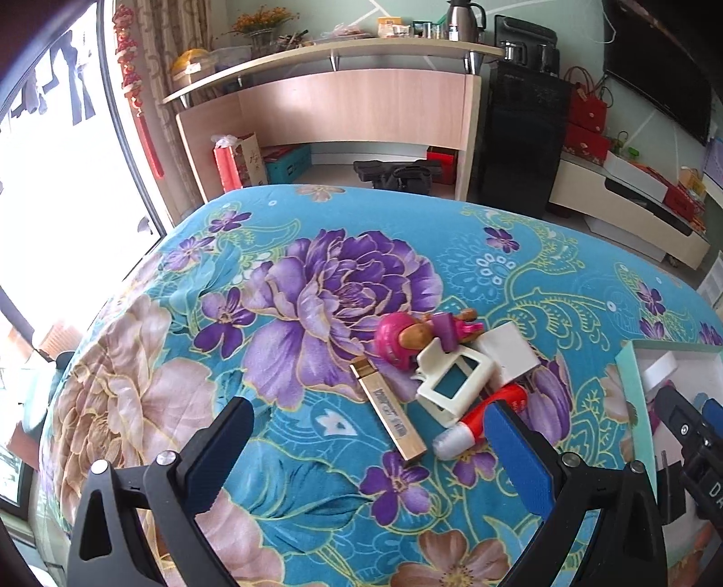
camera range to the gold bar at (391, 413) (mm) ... 166
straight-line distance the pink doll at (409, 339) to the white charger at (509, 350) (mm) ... 77
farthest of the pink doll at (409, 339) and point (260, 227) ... point (260, 227)
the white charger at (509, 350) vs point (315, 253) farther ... point (315, 253)
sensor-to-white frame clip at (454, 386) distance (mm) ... 176
